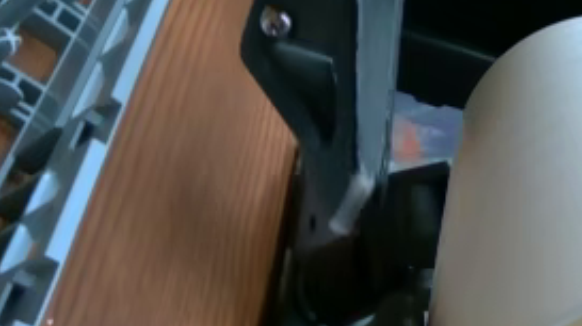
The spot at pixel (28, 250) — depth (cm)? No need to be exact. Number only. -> 34
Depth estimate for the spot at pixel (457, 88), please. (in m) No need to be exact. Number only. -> 0.18
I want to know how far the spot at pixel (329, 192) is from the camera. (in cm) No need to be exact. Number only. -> 11
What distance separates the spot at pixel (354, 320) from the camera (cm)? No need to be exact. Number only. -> 51
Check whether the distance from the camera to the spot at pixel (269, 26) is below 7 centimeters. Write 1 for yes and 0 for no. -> 0
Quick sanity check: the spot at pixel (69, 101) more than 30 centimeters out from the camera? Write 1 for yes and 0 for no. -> 1
